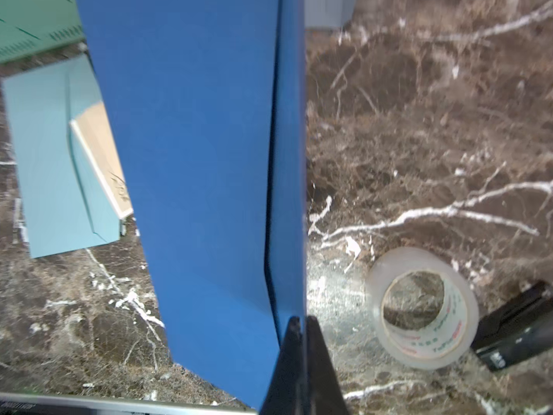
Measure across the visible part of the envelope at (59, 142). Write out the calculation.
Physical span ≈ 21.9 cm
Edge pixels: (47, 66), (77, 248)
Span in pixels = √((77 − 47)² + (248 − 66)²) = 184 px
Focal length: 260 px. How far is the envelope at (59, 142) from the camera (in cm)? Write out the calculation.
Depth = focal length × physical span / span in pixels = 260 × 21.9 / 184 = 30.9 cm
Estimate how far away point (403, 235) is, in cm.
28.9
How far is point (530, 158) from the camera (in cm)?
27.6
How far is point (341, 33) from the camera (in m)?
0.29
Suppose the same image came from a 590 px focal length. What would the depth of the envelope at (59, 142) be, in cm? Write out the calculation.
Depth = focal length × physical span / span in pixels = 590 × 21.9 / 184 = 70.2 cm
